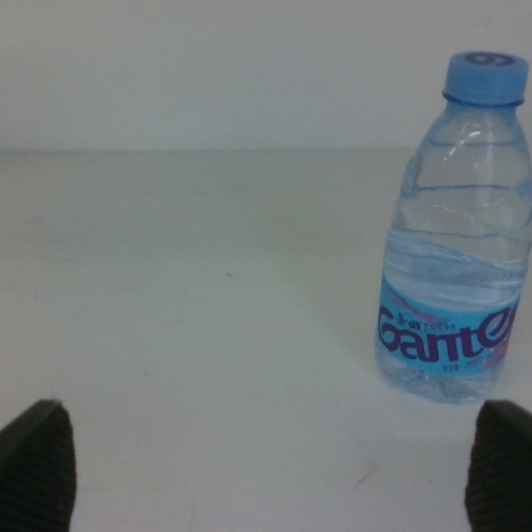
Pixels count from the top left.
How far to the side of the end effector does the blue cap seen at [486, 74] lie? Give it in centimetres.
Right 8.8 centimetres
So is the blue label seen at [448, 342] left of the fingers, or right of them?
Right
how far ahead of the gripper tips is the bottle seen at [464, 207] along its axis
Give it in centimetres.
17.7 centimetres
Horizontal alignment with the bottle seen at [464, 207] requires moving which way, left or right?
Right
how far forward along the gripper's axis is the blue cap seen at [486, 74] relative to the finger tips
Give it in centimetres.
16.9 centimetres
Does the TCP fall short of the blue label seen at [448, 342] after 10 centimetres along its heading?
Yes
